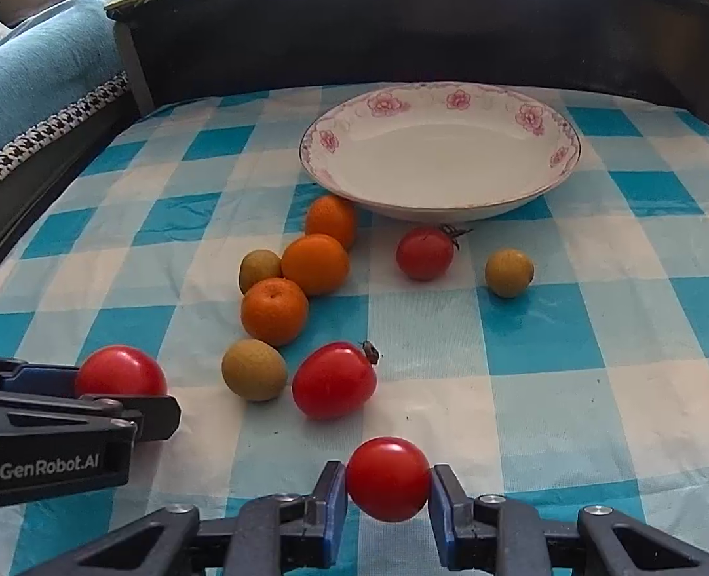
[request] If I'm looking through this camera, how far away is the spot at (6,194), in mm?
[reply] The camera is 379 mm from the spot at (6,194).
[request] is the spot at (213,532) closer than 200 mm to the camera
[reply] yes
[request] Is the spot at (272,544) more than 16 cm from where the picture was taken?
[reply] no
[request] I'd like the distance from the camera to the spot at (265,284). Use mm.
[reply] It's roughly 234 mm from the lens.
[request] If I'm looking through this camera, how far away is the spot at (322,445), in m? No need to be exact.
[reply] It's 0.20 m away.
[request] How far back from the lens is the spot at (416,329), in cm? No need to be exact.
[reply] It's roughly 23 cm from the lens.
